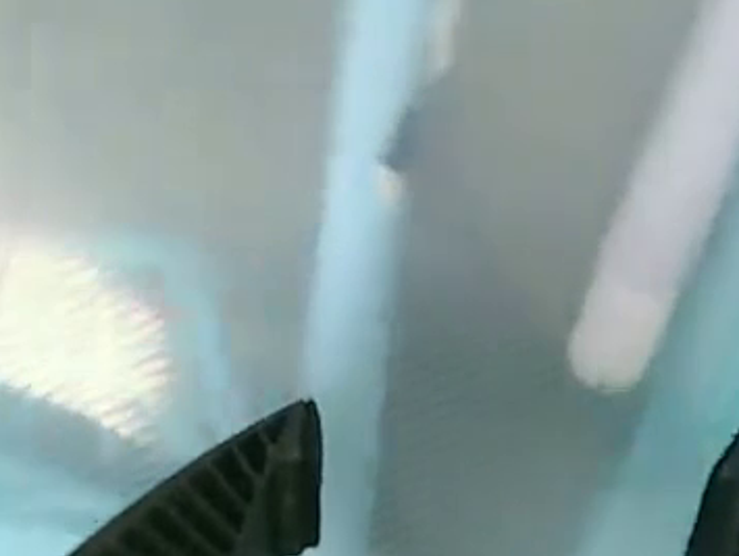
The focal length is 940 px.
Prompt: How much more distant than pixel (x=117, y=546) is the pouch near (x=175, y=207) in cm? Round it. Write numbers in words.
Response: four centimetres

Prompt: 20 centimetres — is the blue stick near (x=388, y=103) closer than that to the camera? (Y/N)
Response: Y

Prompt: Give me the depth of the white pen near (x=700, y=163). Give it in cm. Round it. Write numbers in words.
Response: fourteen centimetres

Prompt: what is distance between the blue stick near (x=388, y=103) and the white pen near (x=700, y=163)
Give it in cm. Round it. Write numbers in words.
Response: five centimetres

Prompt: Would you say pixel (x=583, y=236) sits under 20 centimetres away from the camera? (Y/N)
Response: Y

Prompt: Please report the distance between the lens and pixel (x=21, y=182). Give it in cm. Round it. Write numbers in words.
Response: fourteen centimetres

